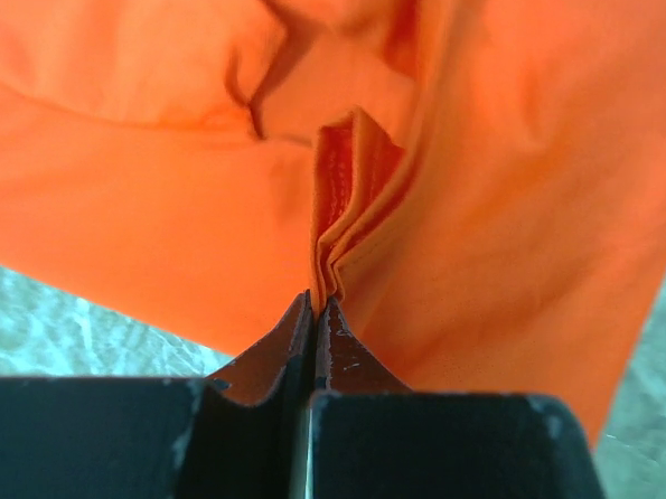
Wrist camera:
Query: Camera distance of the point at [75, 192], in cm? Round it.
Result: about 23 cm
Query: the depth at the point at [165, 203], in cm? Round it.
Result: about 22 cm
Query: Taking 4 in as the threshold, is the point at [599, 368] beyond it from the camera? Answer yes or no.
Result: yes
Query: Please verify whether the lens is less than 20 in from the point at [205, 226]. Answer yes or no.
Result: yes
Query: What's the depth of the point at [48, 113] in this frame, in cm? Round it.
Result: about 24 cm
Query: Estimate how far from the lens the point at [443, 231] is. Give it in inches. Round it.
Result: about 7 in
